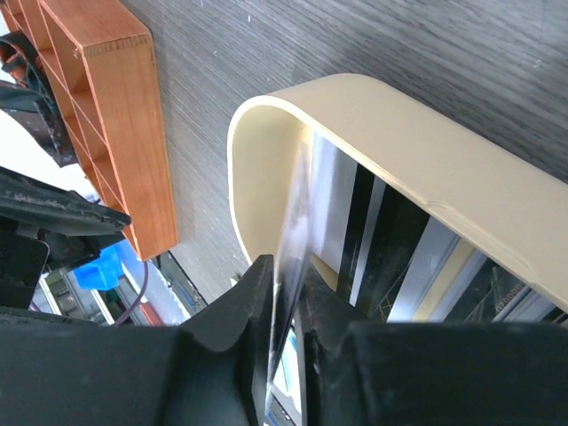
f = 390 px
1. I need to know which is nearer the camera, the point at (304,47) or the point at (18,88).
The point at (304,47)
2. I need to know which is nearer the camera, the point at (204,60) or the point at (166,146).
The point at (204,60)
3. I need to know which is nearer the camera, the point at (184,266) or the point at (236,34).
The point at (236,34)
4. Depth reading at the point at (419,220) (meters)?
0.11 m
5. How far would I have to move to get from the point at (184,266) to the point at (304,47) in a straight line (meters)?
0.40 m
